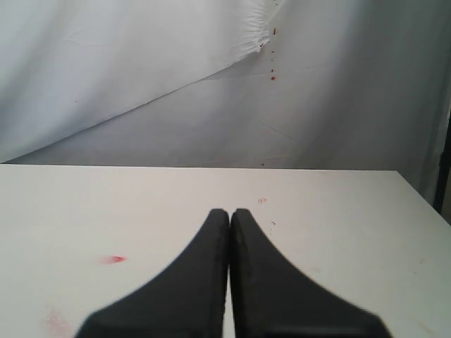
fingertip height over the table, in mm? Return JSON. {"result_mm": 225}
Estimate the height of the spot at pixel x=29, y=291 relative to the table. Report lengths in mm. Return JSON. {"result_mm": 0}
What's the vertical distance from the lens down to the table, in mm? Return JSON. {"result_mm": 303}
